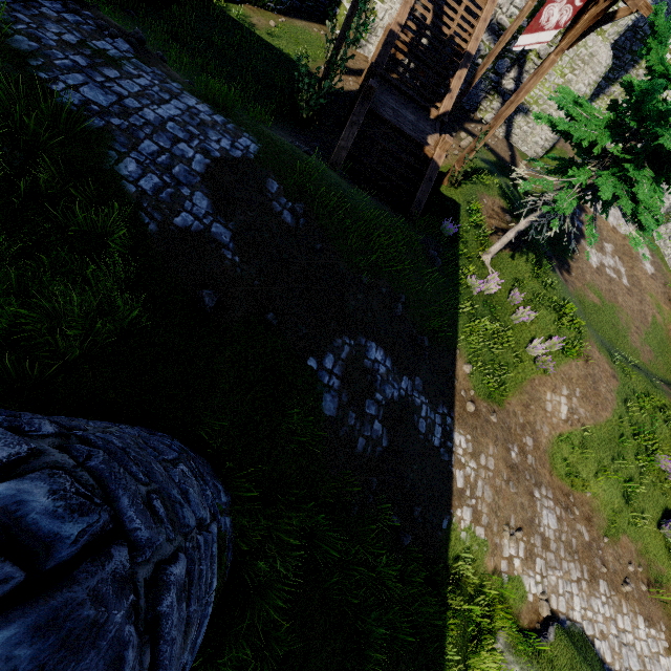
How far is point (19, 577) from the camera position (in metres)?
1.09

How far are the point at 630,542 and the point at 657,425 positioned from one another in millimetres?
5039

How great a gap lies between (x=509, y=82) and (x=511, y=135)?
120 inches

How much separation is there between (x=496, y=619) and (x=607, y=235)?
24242 mm

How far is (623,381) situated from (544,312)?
442 cm

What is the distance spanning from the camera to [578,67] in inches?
753

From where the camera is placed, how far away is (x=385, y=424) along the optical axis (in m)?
7.32

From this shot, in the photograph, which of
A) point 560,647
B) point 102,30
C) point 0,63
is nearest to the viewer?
point 0,63

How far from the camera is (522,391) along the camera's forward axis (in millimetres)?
11508

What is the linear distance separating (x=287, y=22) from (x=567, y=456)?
2235 cm

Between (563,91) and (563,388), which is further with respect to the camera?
(563,388)

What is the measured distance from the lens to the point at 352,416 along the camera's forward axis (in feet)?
21.9

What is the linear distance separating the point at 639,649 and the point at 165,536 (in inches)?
564

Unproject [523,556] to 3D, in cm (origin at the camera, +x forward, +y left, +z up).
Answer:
(886, -497, -583)

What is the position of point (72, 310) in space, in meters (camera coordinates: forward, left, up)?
(4.20, 3.29, 0.31)

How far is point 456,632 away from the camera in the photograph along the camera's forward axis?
6910 millimetres

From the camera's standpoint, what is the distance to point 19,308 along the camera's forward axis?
3.80m

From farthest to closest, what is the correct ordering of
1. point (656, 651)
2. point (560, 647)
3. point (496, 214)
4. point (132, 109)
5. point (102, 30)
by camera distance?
point (496, 214)
point (656, 651)
point (560, 647)
point (102, 30)
point (132, 109)

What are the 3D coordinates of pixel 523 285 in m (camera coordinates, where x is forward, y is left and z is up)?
(13.91, -7.80, 2.07)

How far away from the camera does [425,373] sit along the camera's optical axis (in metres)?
8.87

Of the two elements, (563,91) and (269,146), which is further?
(563,91)

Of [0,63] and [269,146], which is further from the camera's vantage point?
[269,146]

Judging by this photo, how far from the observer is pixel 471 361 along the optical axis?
10125mm
